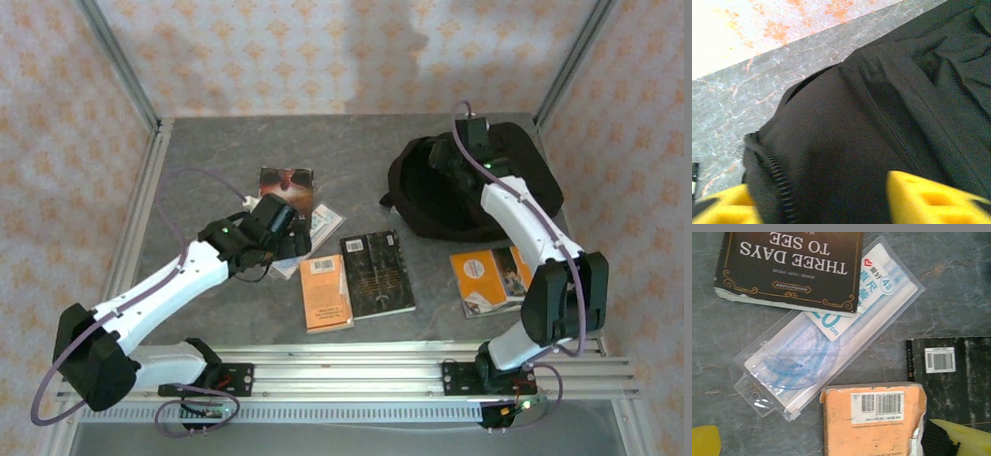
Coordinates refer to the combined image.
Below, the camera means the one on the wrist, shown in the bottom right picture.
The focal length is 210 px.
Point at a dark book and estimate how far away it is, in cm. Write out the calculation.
Pixel: (791, 263)
Endpoints: (718, 260), (859, 270)
Size in pixels = √((859 - 718)² + (270 - 260)²) = 141 px
Real size ≈ 14.5 cm
Depth = focal length × real size / size in pixels = 210 × 14.5 / 141 = 21.6 cm
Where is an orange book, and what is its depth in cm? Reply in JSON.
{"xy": [871, 434], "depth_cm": 21.7}
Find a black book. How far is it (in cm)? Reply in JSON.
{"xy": [951, 379], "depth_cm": 24.5}
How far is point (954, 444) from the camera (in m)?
0.068
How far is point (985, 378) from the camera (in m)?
0.253
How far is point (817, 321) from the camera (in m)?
0.230
